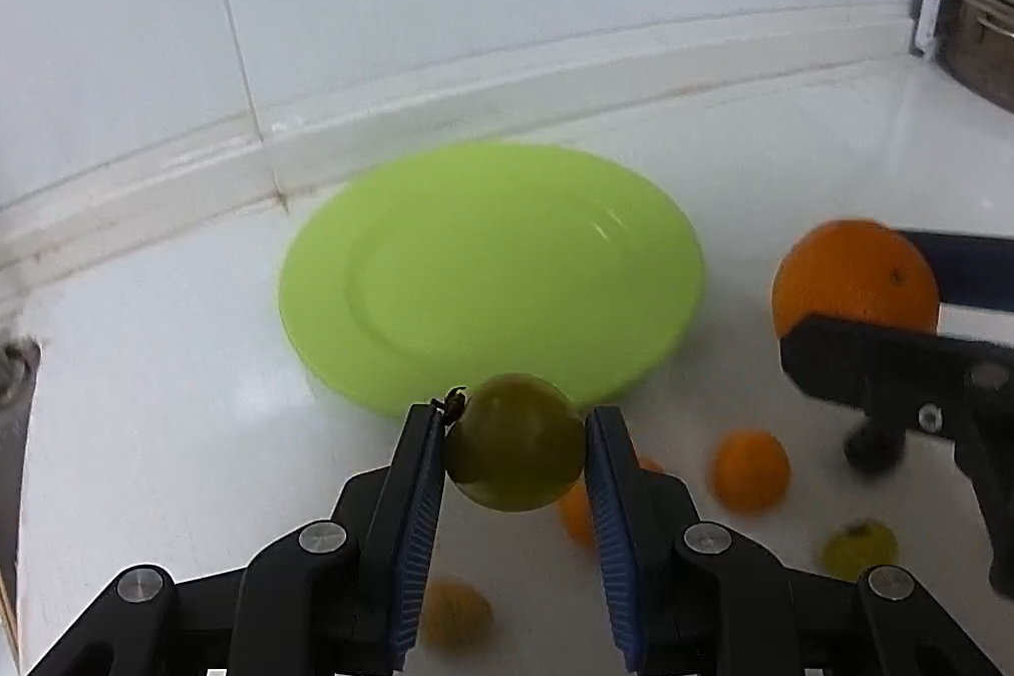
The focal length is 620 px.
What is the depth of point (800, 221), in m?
0.354
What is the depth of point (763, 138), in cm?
43.5
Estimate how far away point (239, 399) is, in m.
0.268
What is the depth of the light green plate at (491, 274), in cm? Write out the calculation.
Physical size ≈ 21.6 cm
Opposite edges: (277, 286), (705, 267)
Size in pixels = √((705 − 277)² + (286 − 267)²) = 428 px
Distance from the camera = focal length × physical size / size in pixels = 620 × 21.6 / 428 = 31.3 cm
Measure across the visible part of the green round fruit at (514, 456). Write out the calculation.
Physical size ≈ 2.7 cm
Opposite edges: (514, 374), (514, 513)
Size in pixels = 513 − 374 = 139 px
